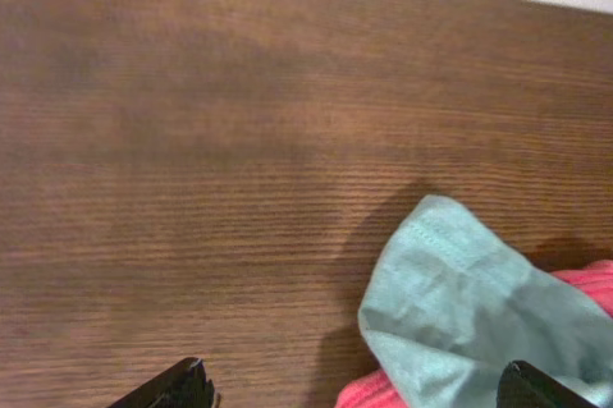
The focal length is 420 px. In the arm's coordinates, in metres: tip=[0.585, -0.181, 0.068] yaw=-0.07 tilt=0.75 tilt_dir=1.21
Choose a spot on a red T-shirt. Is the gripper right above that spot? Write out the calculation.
Red T-shirt: at (600, 288)
Spot straight below the gripper: (307, 367)
Gap right in the picture ≈ 0.123 m
Gap up in the picture ≈ 0.032 m
Picture right, in the arm's axes = (cos(yaw), sin(yaw)) = (cos(-0.07), sin(-0.07)) = (0.998, -0.070)
Picture up, in the arm's axes = (-sin(yaw), cos(yaw)) = (0.070, 0.998)
Move = gap right × picture right + gap up × picture up = 0.123 × (0.998, -0.070) + 0.032 × (0.070, 0.998) = (0.125, 0.023) m
Goal = tip + move = (0.585, -0.181) + (0.125, 0.023) = (0.710, -0.158) m
Length of the move = √(0.125² + 0.023²) = 0.127 m
Lined up (within 0.02 m)? 0.127 ≥ 0.02, so no
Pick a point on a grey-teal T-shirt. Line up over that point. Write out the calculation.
Grey-teal T-shirt: at (485, 319)
Spot straight below the gripper: (307, 367)
Gap right in the picture ≈ 0.067 m
Gap up in the picture ≈ 0.018 m
Picture right, in the arm's axes = (cos(yaw), sin(yaw)) = (cos(-0.07), sin(-0.07)) = (0.998, -0.070)
Picture up, in the arm's axes = (-sin(yaw), cos(yaw)) = (0.070, 0.998)
Move = gap right × picture right + gap up × picture up = 0.067 × (0.998, -0.070) + 0.018 × (0.070, 0.998) = (0.068, 0.013) m
Goal = tip + move = (0.585, -0.181) + (0.068, 0.013) = (0.653, -0.168) m
Length of the move = √(0.068² + 0.013²) = 0.069 m
Lined up before moving (within 0.02 m)? 0.069 ≥ 0.02, so no
